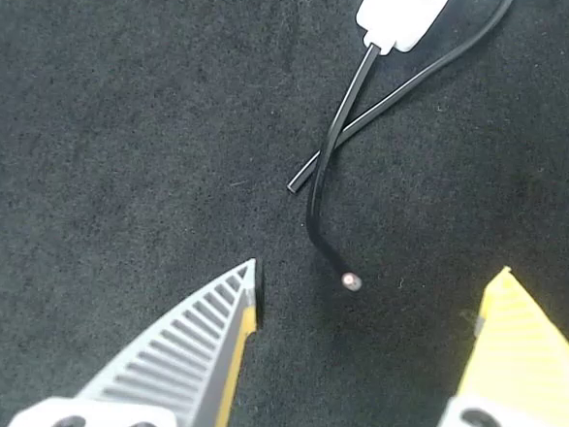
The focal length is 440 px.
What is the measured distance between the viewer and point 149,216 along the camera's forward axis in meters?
0.176

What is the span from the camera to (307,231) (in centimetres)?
17.9

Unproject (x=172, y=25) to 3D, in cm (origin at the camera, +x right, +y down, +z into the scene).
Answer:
(-4.6, -7.8, 18.1)

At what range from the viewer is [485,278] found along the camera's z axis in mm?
182

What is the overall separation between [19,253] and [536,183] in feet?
0.693

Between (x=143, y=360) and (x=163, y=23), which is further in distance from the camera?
(x=163, y=23)

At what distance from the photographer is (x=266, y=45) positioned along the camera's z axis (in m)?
0.183

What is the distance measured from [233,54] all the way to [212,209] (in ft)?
0.212

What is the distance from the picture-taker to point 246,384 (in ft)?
0.569

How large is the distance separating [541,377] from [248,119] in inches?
5.31

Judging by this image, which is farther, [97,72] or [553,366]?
[97,72]

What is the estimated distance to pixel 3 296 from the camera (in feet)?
0.558

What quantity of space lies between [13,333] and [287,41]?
15.8 cm

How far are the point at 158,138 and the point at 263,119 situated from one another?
43 millimetres

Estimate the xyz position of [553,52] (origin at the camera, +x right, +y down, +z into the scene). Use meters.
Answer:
(0.117, -0.070, 0.192)

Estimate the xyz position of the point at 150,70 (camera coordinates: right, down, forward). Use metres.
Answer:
(-0.055, -0.058, 0.180)

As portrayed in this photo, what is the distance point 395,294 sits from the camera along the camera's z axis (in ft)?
0.590

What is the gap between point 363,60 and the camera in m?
0.183

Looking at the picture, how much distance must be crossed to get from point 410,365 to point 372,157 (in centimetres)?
8.5

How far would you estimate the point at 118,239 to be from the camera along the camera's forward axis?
174 millimetres

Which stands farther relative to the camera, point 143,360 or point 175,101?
point 175,101
